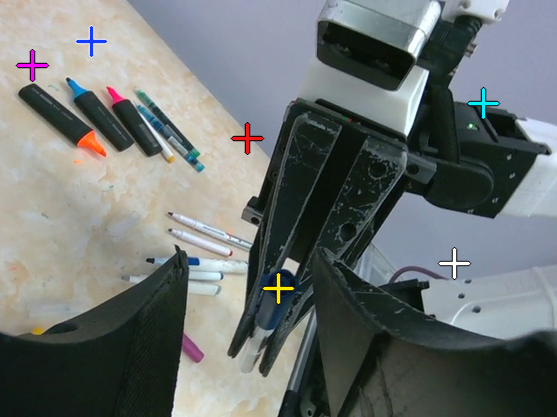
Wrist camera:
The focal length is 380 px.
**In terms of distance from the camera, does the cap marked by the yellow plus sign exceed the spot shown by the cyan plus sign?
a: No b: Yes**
a

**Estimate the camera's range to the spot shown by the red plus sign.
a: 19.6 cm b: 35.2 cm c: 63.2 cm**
c

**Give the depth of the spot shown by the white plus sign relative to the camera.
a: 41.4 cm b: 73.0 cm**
b

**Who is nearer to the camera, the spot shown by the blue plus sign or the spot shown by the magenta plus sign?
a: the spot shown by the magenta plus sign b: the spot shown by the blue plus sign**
a

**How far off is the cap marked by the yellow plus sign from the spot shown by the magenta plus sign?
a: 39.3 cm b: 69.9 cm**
a

